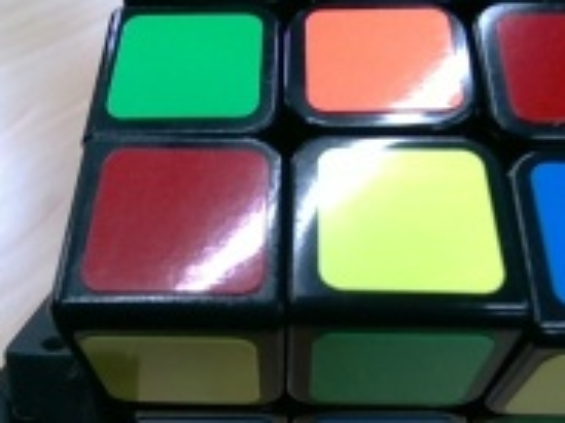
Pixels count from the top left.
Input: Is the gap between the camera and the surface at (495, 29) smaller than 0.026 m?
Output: no
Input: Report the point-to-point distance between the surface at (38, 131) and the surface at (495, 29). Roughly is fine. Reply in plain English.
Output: Straight line: 0.28 m.
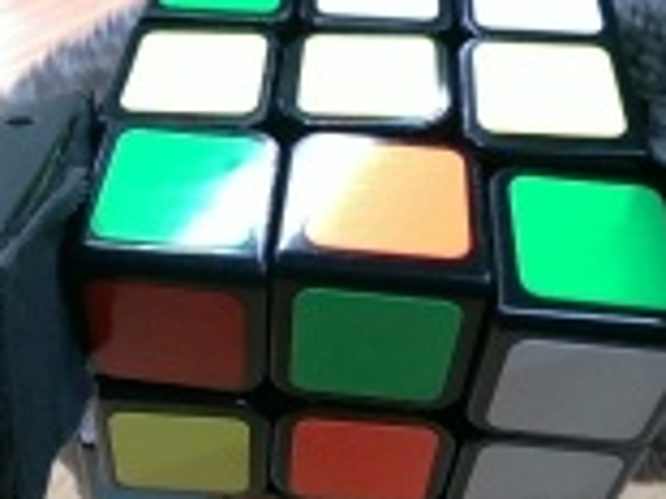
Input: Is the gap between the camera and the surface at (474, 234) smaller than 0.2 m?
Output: yes
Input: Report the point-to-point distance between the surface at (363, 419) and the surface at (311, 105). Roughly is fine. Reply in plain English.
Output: Straight line: 0.03 m.
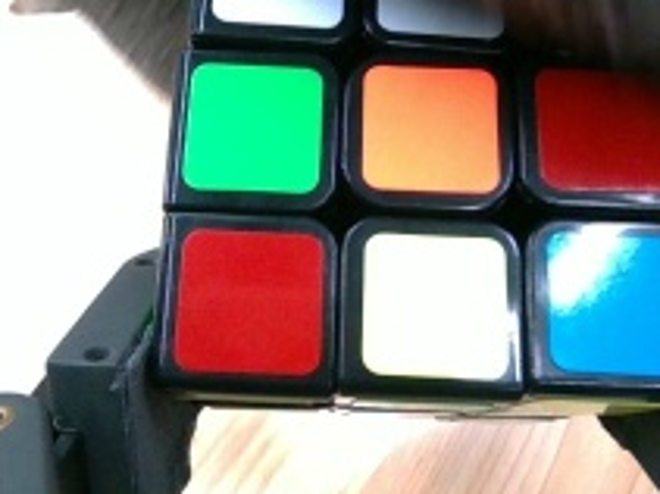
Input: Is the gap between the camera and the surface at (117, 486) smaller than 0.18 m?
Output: yes
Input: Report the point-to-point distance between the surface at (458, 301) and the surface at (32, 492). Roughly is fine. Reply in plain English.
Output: Straight line: 0.05 m.
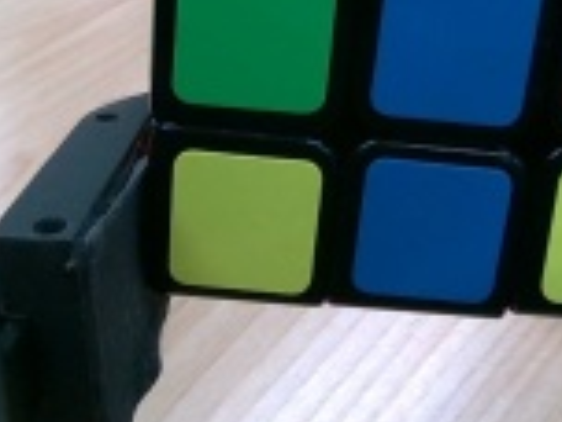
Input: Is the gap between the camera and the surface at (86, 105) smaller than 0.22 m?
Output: no
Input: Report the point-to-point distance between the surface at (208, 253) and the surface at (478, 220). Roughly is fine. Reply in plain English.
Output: Straight line: 0.03 m.
